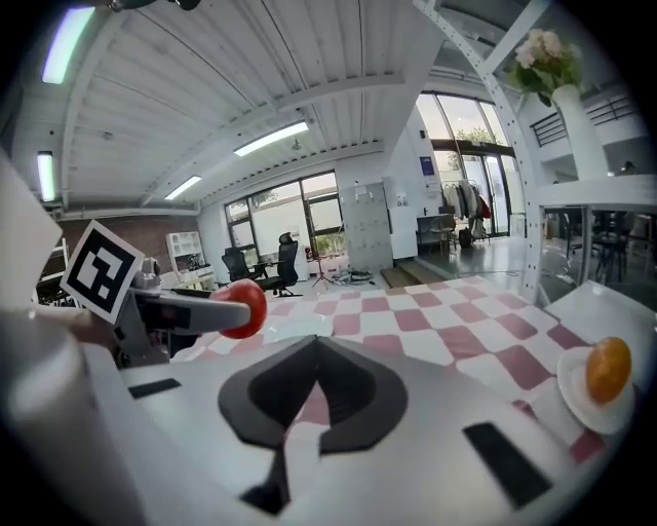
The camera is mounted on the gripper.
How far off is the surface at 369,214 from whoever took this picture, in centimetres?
approx. 295 centimeters
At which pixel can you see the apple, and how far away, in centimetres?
256,309, 16 centimeters
